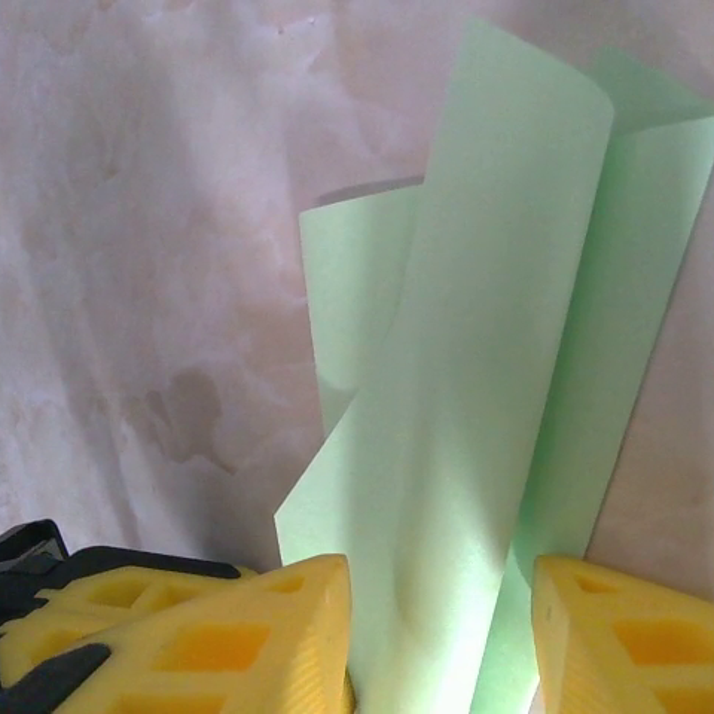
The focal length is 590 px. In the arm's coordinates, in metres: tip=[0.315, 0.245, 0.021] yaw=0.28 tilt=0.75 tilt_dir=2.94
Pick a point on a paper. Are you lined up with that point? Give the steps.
Paper: at (484, 374)
Going straight down, the gripper lands at: (443, 584)
Error right in the image ≈ 0.008 m
Error up in the image ≈ 0.034 m
Image right, in the arm's axes = (cos(yaw), sin(yaw)) = (cos(0.28), sin(0.28)) = (0.961, 0.276)
Image up, in the arm's axes = (-sin(yaw), cos(yaw)) = (-0.276, 0.961)
Move = error right × image right + error up × image up = 0.008 × (0.961, 0.276) + 0.034 × (-0.276, 0.961) = (-0.002, 0.035) m
Goal = tip + move = (0.315, 0.245) + (-0.002, 0.035) = (0.313, 0.280) m
Distance to move = √((-0.002)² + 0.035²) = 0.035 m
Lined up (within 0.02 m)? 0.035 ≥ 0.02, so no
